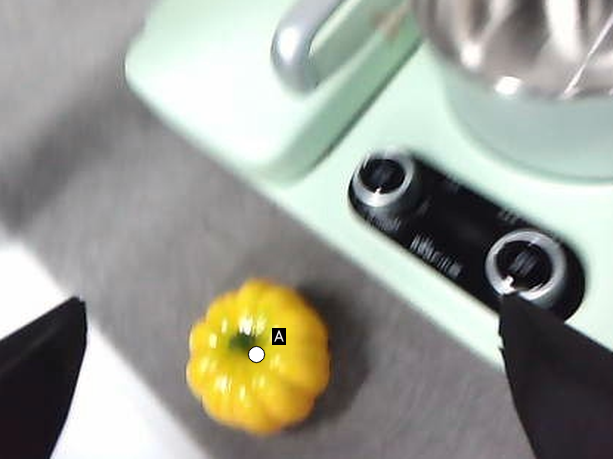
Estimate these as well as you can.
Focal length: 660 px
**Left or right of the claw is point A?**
My answer: left.

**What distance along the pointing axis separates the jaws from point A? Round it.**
Approx. 19 cm.

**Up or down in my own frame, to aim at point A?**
Move the hand down.

